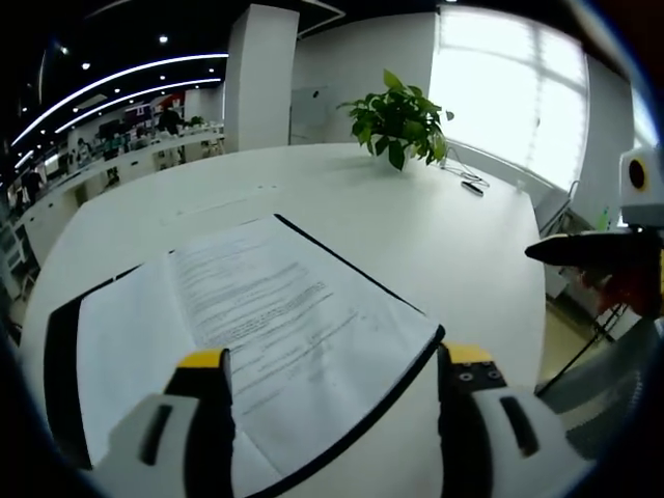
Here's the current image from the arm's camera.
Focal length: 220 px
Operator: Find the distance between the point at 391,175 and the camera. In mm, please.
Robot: 681 millimeters
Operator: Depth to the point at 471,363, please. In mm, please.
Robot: 66 millimeters
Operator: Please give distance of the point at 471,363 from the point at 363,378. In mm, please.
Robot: 100 millimeters
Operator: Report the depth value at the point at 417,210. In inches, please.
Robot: 18.0 inches
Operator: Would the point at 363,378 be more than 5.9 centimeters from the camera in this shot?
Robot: Yes
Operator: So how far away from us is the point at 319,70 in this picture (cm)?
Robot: 251.0 centimeters
